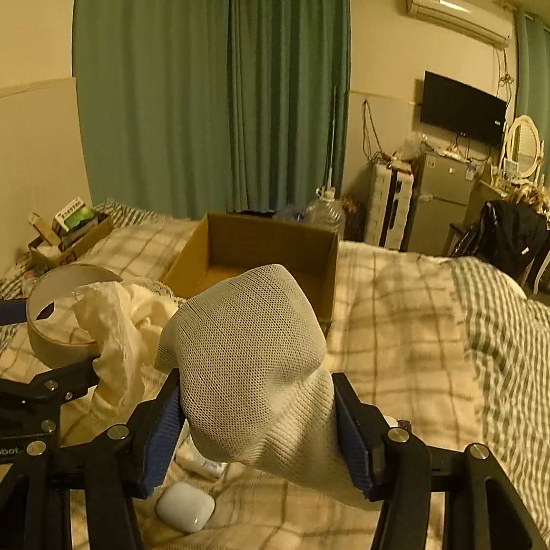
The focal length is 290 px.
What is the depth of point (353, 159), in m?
2.00
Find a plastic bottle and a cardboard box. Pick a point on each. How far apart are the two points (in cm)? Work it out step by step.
Plastic bottle: pixel (326, 211), depth ≈ 169.5 cm
Cardboard box: pixel (225, 246), depth ≈ 50.3 cm
Gap in the image plane ≈ 64.3 cm
Depth gap = 169.5 - 50.3 = 119.2 cm
Straight-line distance = sqrt(gap in the image plane^2 + depth gap^2) = sqrt(64.3^2 + 119.2^2) = 135.4 cm
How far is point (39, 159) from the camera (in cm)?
60.4
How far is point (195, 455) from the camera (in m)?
0.27
